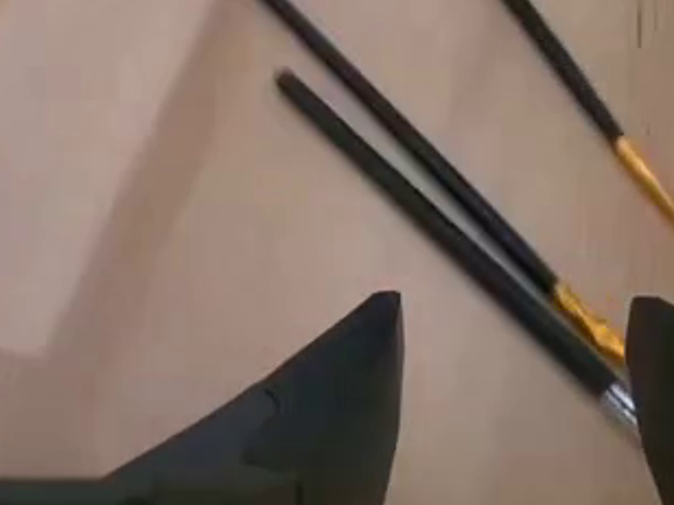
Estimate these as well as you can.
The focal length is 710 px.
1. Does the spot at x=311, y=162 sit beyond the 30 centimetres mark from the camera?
No.
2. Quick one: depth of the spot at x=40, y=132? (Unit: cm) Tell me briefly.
Roughly 17.4 centimetres from the viewpoint.
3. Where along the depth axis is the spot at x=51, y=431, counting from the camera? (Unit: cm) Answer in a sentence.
Its depth is about 15.1 centimetres.
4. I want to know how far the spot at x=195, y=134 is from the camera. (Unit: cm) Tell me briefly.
About 17.3 centimetres.
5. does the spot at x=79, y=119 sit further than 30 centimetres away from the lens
No.
